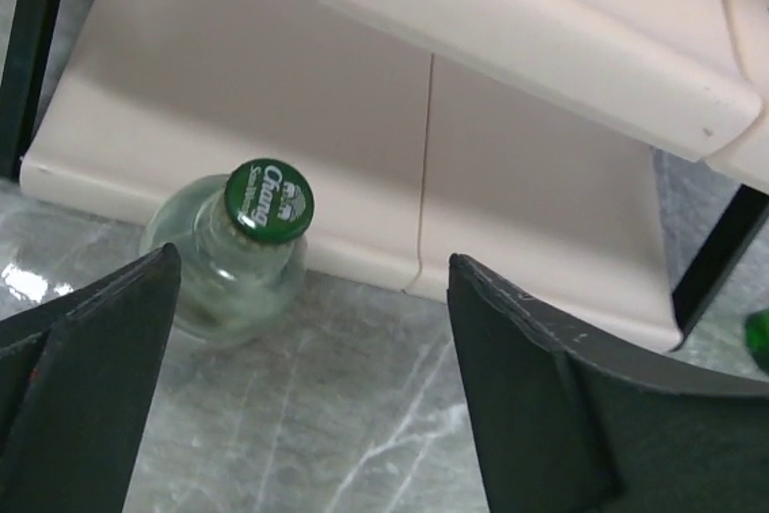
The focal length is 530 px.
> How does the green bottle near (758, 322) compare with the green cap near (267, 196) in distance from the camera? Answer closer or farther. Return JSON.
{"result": "farther"}
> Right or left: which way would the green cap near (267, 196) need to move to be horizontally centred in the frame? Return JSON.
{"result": "right"}
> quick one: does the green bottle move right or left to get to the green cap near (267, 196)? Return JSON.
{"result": "left"}
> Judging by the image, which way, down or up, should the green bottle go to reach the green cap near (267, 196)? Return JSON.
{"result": "up"}
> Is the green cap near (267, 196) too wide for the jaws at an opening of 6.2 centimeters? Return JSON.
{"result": false}
